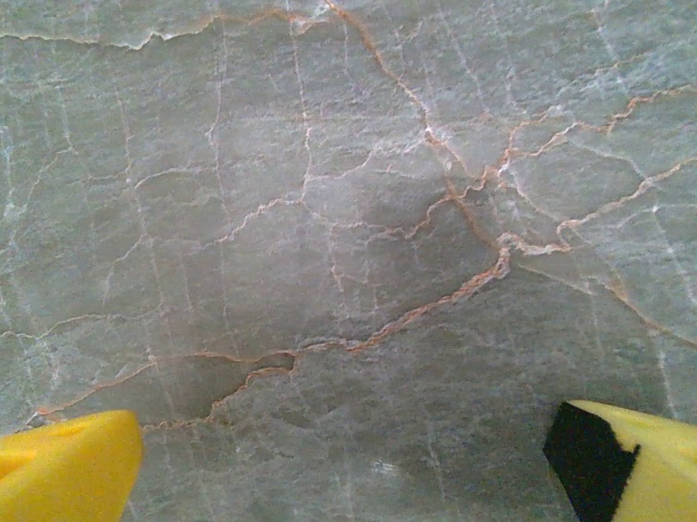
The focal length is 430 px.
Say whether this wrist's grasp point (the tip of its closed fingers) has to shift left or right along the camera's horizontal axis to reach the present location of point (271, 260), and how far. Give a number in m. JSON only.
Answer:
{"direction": "left", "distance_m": 0.018}

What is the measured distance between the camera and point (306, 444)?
0.335ft

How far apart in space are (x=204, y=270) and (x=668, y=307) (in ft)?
0.334

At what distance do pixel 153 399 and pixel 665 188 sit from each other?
0.413 feet

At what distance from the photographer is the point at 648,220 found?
0.282ft

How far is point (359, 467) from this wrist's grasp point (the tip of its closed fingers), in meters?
0.015

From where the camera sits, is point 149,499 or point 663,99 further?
point 149,499

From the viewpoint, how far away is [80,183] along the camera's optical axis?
0.108m

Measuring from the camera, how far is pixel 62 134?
108 millimetres

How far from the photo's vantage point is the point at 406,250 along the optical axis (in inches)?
3.74

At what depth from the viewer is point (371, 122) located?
94mm

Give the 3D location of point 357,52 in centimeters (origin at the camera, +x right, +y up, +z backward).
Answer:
(0.3, 4.6, -9.4)

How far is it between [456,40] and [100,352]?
0.373 feet

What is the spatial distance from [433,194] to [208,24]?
66 millimetres

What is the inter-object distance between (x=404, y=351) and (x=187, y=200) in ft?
0.205

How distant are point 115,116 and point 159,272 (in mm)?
40

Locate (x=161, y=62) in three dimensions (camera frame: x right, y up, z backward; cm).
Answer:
(-4.4, 4.8, -10.2)

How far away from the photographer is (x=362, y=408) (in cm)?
9.9

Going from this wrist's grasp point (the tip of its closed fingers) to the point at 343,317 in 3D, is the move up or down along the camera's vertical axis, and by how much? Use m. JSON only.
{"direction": "up", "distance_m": 0.022}

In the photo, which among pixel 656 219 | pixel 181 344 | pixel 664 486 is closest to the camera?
pixel 664 486

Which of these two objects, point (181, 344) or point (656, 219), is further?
point (181, 344)

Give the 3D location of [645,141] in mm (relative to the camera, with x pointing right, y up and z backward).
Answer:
(61, 24, -85)

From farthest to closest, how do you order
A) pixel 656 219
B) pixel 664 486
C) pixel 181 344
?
pixel 181 344
pixel 656 219
pixel 664 486

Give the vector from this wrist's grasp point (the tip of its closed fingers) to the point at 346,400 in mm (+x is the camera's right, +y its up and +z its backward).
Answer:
(0, 2, -6)

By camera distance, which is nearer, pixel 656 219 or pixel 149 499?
pixel 656 219

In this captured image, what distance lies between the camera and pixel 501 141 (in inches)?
3.54

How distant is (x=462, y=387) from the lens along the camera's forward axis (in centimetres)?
9.5
